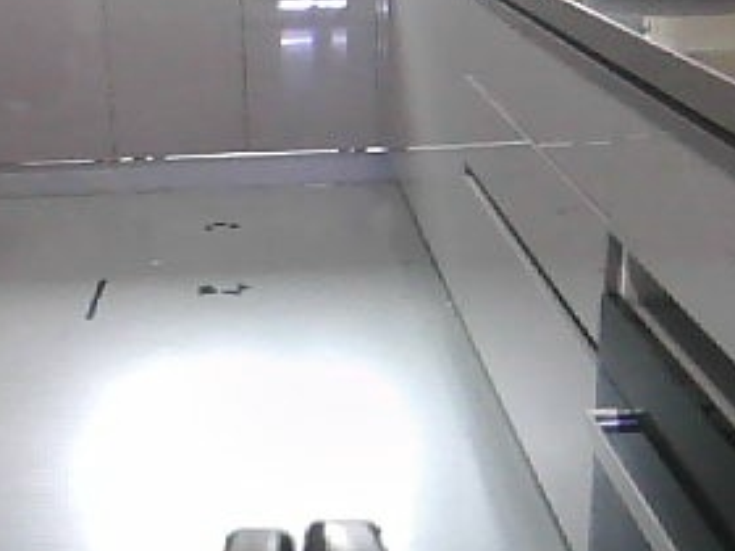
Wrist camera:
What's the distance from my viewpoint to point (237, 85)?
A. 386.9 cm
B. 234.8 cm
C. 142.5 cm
A. 386.9 cm
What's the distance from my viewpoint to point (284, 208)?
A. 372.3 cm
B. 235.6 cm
A. 372.3 cm
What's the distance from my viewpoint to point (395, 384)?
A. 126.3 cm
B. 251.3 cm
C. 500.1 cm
B. 251.3 cm
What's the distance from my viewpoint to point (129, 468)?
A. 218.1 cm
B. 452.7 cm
A. 218.1 cm
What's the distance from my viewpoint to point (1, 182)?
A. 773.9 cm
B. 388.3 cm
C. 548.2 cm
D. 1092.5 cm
B. 388.3 cm
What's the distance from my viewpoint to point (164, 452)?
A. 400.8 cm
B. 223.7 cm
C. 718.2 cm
B. 223.7 cm
